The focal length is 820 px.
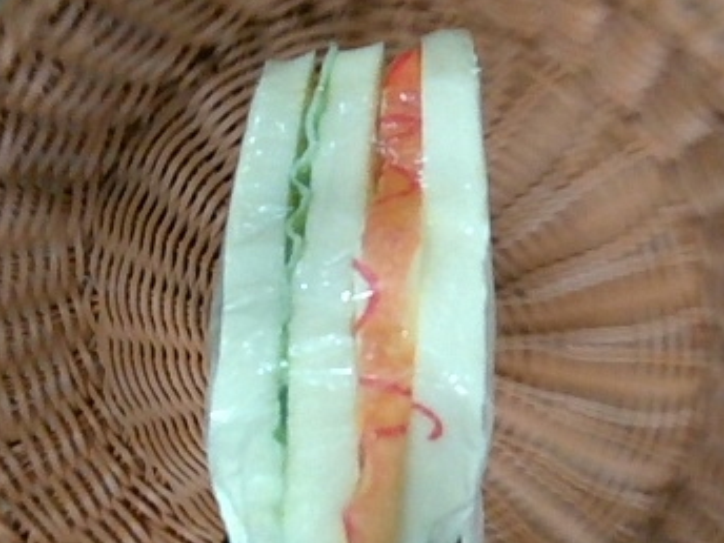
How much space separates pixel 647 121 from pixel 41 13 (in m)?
0.177

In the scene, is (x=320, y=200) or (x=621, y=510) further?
(x=621, y=510)

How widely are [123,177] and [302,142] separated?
16.0 centimetres

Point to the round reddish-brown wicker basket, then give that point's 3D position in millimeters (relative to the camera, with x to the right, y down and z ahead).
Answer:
(682, 295), at (97, 7, 242)

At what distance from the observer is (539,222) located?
250 millimetres

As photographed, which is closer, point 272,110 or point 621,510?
point 272,110

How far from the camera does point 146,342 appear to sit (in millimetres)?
300

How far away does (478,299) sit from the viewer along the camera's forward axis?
5.26 inches

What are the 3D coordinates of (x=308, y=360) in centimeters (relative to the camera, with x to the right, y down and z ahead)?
(-0.8, 1.4, 13.2)

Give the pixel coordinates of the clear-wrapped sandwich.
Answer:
[354,421]

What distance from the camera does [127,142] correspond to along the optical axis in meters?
0.290

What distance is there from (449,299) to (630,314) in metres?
0.133

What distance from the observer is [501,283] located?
0.845 feet

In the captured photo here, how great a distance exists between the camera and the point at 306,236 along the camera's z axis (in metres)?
0.140

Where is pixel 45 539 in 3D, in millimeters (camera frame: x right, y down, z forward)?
(-112, 96, 295)

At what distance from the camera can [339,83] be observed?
6.03 inches

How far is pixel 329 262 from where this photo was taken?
13.7 centimetres

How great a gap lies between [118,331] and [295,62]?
0.575 ft

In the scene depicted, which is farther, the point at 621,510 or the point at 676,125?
the point at 621,510
